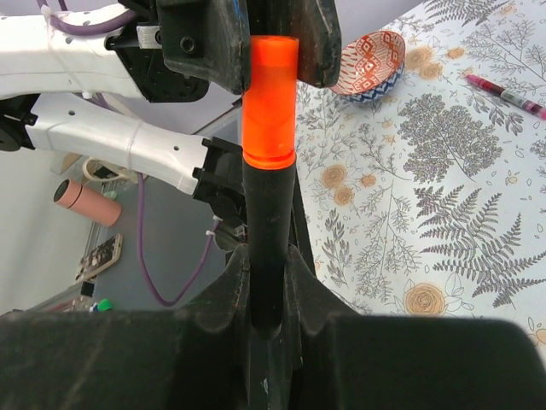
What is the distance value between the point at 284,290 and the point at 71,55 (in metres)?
0.270

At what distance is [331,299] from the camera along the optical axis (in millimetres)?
86

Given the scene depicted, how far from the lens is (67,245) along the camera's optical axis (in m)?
2.240

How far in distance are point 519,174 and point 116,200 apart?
835mm

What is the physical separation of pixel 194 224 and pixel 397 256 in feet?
1.241

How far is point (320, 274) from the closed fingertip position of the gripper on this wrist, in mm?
293

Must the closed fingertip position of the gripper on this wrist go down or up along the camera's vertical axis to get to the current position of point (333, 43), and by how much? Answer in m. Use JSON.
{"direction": "up", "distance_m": 0.057}

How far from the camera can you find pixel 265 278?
4.55 inches

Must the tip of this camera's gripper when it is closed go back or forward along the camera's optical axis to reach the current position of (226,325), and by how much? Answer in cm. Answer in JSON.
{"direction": "back", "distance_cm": 8.8}

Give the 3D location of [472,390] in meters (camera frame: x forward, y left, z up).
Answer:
(0.030, -0.018, -0.017)

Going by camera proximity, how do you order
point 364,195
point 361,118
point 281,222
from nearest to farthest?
point 281,222 < point 364,195 < point 361,118

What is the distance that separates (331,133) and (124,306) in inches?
19.55

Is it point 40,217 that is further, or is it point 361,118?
point 40,217

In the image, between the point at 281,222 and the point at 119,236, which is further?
the point at 119,236

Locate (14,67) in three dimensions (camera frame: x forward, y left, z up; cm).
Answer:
(28.5, 22.2, 12.1)

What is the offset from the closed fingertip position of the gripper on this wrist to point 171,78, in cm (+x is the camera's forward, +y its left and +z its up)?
(10.7, 7.7, 11.9)

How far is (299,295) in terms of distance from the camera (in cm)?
8.8

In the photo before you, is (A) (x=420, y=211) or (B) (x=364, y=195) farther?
(B) (x=364, y=195)

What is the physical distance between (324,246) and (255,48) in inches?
14.99

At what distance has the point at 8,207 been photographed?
2.018 meters

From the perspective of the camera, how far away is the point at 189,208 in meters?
0.657

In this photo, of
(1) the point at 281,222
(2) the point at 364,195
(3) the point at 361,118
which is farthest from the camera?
(3) the point at 361,118

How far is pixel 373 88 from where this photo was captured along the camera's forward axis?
0.447m

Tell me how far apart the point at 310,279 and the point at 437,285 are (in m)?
0.296

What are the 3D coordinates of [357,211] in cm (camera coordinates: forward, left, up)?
(43.9, -11.0, -0.3)

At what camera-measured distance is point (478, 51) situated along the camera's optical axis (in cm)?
44.4

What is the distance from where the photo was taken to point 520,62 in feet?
1.323
